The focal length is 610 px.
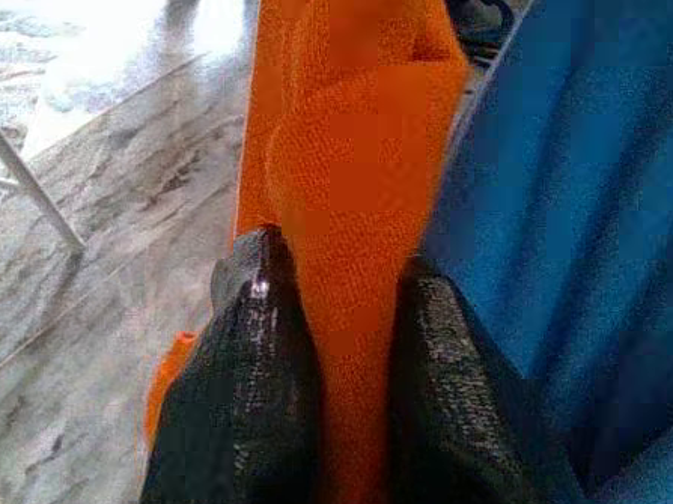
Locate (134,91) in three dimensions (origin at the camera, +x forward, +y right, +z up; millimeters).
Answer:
(1201, -410, 327)

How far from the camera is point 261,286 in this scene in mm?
69

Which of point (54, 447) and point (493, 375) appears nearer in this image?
point (493, 375)

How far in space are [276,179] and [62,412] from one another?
84.0 cm

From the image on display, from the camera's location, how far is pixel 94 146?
109.3cm

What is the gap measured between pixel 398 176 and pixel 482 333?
1.9 centimetres

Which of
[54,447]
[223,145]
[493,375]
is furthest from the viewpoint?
[223,145]

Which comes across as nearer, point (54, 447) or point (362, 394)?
point (362, 394)

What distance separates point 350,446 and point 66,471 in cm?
81.1

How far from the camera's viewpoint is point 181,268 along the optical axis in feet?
3.143

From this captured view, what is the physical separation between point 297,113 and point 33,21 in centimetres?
149.3

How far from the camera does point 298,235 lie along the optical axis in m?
0.071

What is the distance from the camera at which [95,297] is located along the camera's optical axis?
2.975 feet

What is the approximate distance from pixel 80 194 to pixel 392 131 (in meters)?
1.055

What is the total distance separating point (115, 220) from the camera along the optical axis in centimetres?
99.7

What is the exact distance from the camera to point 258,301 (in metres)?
0.067

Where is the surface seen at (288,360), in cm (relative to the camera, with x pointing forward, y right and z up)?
(6.1, -0.5, -1.1)

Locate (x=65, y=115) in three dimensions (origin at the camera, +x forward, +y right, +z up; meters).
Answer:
(1.135, -0.525, 0.265)

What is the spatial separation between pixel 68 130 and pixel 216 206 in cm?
34.1

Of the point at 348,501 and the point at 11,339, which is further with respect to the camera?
the point at 11,339

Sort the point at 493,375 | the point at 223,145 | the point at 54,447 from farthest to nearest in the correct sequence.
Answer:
the point at 223,145 > the point at 54,447 > the point at 493,375

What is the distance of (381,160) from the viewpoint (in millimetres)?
69

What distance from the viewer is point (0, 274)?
906 millimetres
